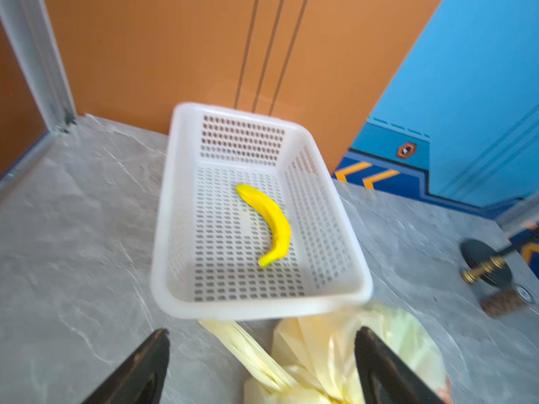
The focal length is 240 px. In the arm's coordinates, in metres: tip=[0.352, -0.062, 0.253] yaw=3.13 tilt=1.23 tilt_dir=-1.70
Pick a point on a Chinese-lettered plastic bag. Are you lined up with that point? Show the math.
Chinese-lettered plastic bag: at (303, 384)
Spot straight below the gripper: (199, 402)
Offset right in the picture ≈ 0.092 m
Offset up in the picture ≈ 0.009 m
Picture right, in the arm's axes = (cos(yaw), sin(yaw)) = (cos(3.13), sin(3.13)) = (-1.000, 0.012)
Picture up, in the arm's axes = (-sin(yaw), cos(yaw)) = (-0.012, -1.000)
Move = offset right × picture right + offset up × picture up = 0.092 × (-1.000, 0.012) + 0.009 × (-0.012, -1.000) = (-0.092, -0.008) m
Target = tip + move = (0.352, -0.062) + (-0.092, -0.008) = (0.260, -0.070) m
Length of the move = √((-0.092)² + (-0.008)²) = 0.092 m
Lined up (within 0.02 m)? 0.092 ≥ 0.02, so no
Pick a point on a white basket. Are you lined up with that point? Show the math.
White basket: at (230, 148)
Spot straight below the gripper: (199, 402)
Offset right in the picture ≈ -0.011 m (as if seen from straight overhead; perspective puts the point's pixel right of the landing spot)
Offset up in the picture ≈ 0.387 m
Picture right, in the arm's axes = (cos(yaw), sin(yaw)) = (cos(3.13), sin(3.13)) = (-1.000, 0.012)
Picture up, in the arm's axes = (-sin(yaw), cos(yaw)) = (-0.012, -1.000)
Move = offset right × picture right + offset up × picture up = -0.011 × (-1.000, 0.012) + 0.387 × (-0.012, -1.000) = (0.006, -0.387) m
Target = tip + move = (0.352, -0.062) + (0.006, -0.387) = (0.358, -0.449) m
Length of the move = √(0.006² + (-0.387)²) = 0.387 m
Lined up (within 0.02 m)? 0.387 ≥ 0.02, so no
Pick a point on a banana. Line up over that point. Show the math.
Banana: at (251, 195)
Spot straight below the gripper: (199, 402)
Offset right in the picture ≈ 0.040 m
Offset up in the picture ≈ 0.281 m
Picture right, in the arm's axes = (cos(yaw), sin(yaw)) = (cos(3.13), sin(3.13)) = (-1.000, 0.012)
Picture up, in the arm's axes = (-sin(yaw), cos(yaw)) = (-0.012, -1.000)
Move = offset right × picture right + offset up × picture up = 0.040 × (-1.000, 0.012) + 0.281 × (-0.012, -1.000) = (-0.043, -0.281) m
Target = tip + move = (0.352, -0.062) + (-0.043, -0.281) = (0.309, -0.343) m
Length of the move = √((-0.043)² + (-0.281)²) = 0.284 m
Already lined up (within 0.02 m)? 0.284 ≥ 0.02, so no
